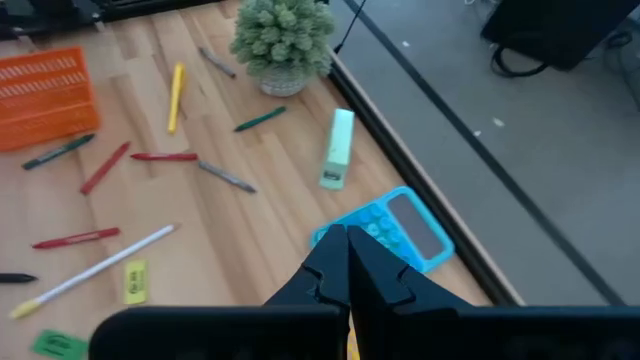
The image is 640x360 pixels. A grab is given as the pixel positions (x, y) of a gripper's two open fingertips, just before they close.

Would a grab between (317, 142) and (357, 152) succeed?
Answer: Yes

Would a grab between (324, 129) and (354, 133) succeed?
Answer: Yes

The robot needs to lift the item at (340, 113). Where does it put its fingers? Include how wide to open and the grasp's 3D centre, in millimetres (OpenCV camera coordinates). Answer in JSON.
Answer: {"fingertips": [[320, 144], [353, 150]], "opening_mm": 48, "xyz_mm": [30, -50, 462]}

